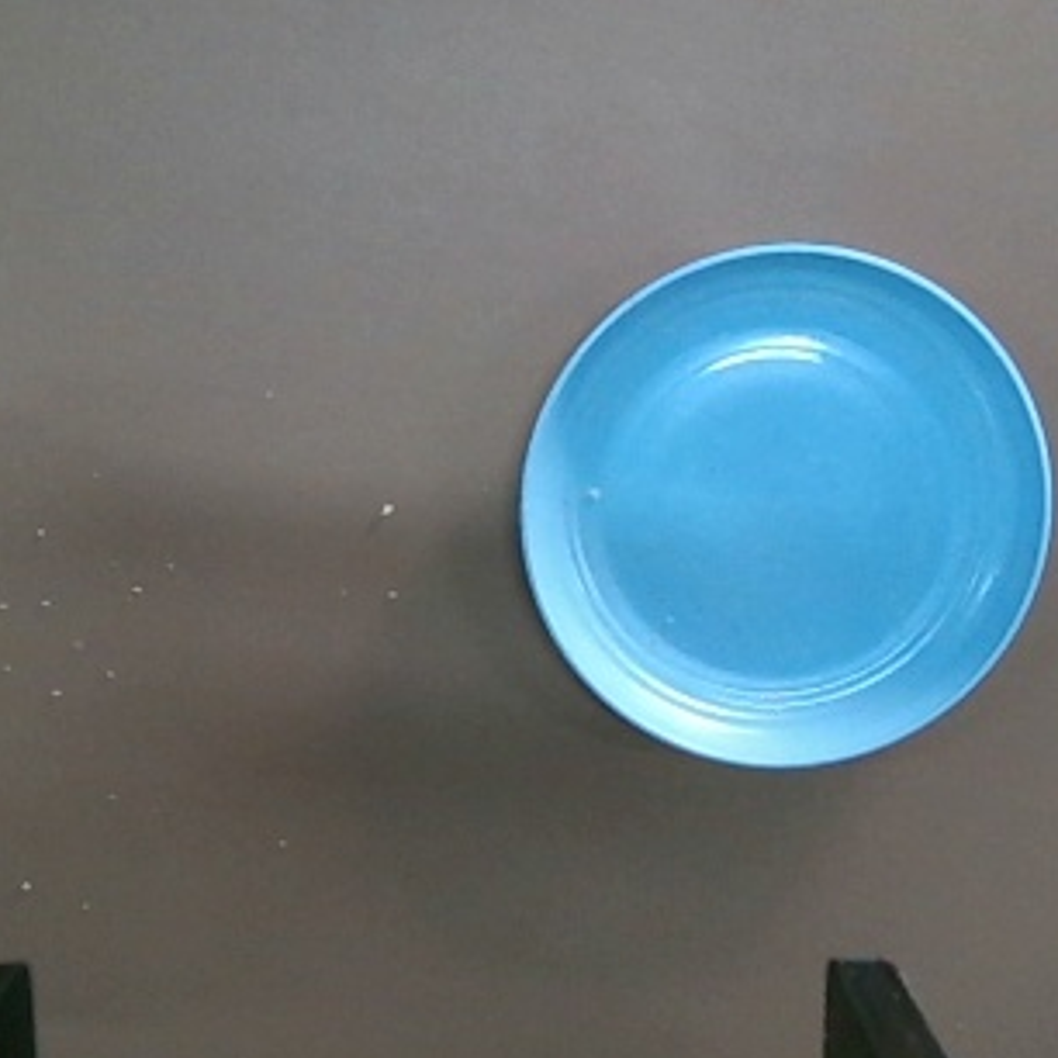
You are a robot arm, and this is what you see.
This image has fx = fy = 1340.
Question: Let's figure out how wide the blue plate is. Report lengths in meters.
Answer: 0.196 m

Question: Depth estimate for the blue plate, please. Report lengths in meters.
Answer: 0.515 m

